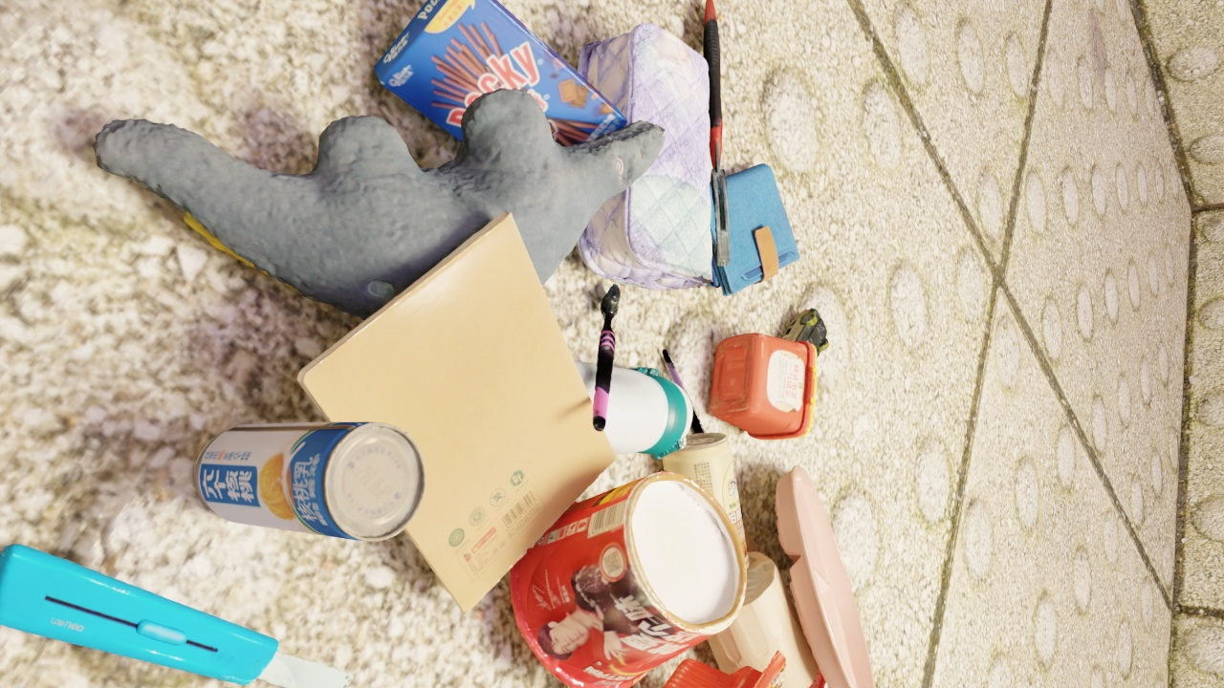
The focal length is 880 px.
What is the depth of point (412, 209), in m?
0.483
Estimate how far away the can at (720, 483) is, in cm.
73.6
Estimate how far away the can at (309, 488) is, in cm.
43.2
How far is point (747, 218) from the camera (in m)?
0.813
